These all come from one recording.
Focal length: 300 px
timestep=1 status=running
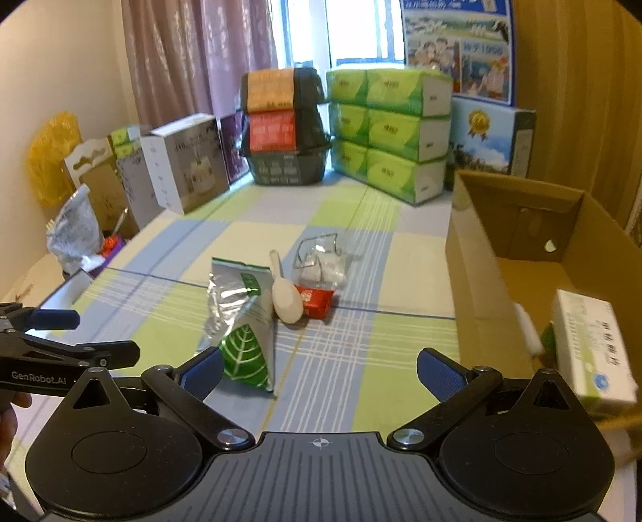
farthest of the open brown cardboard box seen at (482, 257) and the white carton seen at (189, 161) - the white carton
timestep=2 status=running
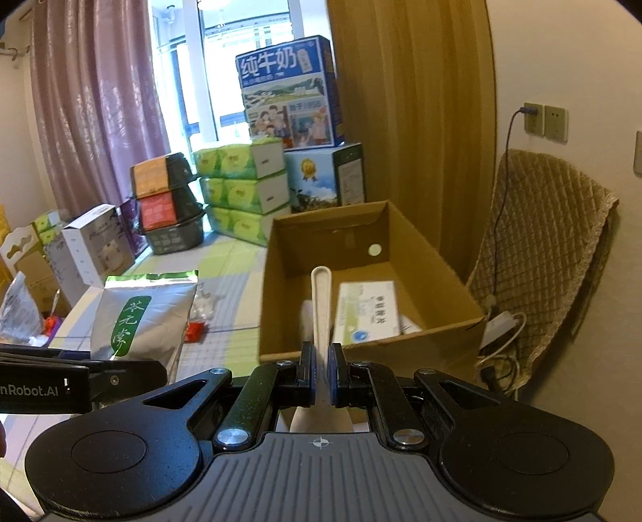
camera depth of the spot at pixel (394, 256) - 0.549 m
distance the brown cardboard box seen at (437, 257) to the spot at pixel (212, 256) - 0.557 m
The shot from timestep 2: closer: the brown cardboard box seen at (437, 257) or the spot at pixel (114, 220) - the brown cardboard box seen at (437, 257)
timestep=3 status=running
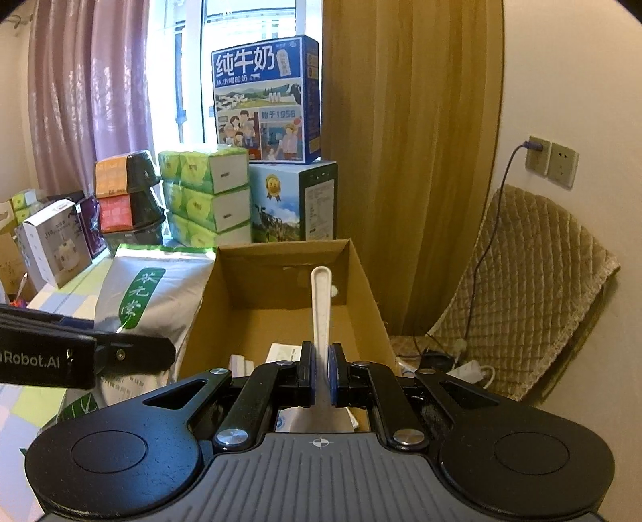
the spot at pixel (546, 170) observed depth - 0.519 m
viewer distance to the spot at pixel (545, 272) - 0.499 m
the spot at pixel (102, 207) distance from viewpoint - 0.588 m
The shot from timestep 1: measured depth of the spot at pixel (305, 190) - 0.616 m
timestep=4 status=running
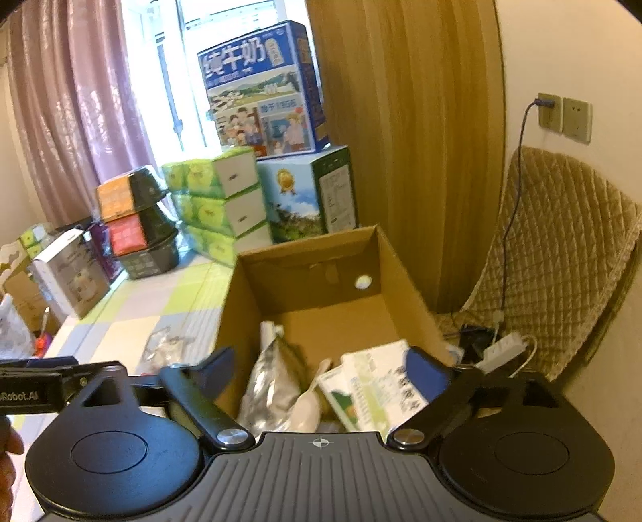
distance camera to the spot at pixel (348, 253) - 0.444 m
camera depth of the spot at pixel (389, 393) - 0.263 m
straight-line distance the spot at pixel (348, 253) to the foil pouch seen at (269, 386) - 0.225 m
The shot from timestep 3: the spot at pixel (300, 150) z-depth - 0.579 m
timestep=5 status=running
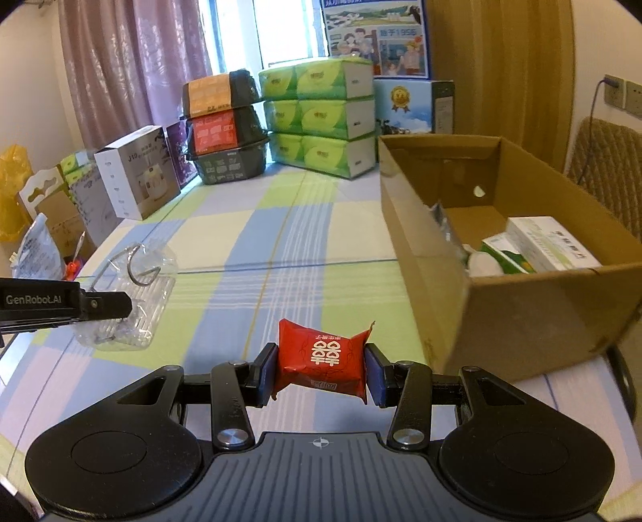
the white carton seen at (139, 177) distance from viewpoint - 0.538 m
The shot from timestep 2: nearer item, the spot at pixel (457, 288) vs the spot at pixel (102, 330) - the spot at pixel (102, 330)
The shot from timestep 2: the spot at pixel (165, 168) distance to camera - 0.646 m
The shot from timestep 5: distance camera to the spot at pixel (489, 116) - 0.629 m
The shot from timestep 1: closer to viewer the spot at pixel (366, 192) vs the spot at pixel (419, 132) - the spot at pixel (419, 132)
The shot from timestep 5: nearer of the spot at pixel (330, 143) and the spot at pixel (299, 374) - the spot at pixel (299, 374)
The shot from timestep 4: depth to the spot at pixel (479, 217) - 0.805 m
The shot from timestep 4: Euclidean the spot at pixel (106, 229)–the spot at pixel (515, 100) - 1.104 m
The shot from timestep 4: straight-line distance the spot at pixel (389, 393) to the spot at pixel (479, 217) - 0.742 m
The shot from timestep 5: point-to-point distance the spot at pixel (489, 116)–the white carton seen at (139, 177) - 0.877 m
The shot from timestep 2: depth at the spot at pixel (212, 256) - 0.717 m
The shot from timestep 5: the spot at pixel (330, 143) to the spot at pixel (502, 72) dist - 0.534 m
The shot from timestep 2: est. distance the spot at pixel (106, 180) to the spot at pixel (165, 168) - 1.196 m
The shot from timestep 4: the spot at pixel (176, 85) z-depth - 1.309 m
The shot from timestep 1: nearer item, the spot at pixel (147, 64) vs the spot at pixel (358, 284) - the spot at pixel (358, 284)
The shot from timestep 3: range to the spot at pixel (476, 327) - 0.742 m
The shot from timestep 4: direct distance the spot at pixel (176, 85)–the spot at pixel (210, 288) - 1.441 m
